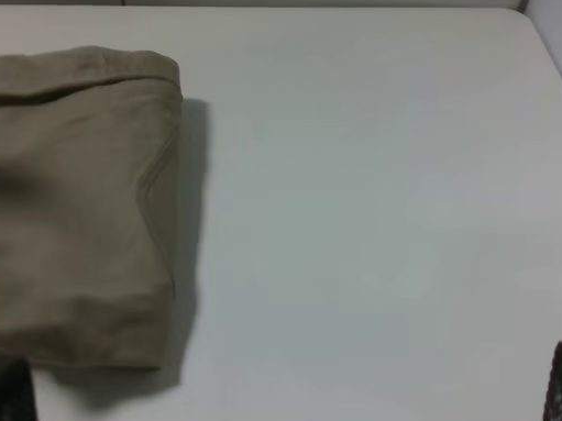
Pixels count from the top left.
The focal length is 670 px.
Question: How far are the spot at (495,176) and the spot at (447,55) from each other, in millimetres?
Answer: 161 mm.

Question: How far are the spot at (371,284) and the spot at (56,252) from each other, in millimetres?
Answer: 208 mm.

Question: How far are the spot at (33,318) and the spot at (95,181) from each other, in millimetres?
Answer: 125 mm.

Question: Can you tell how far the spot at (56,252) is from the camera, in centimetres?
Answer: 40.4 cm.

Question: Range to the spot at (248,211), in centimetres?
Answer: 49.9 cm.

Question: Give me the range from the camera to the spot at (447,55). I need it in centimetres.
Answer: 64.7 cm.

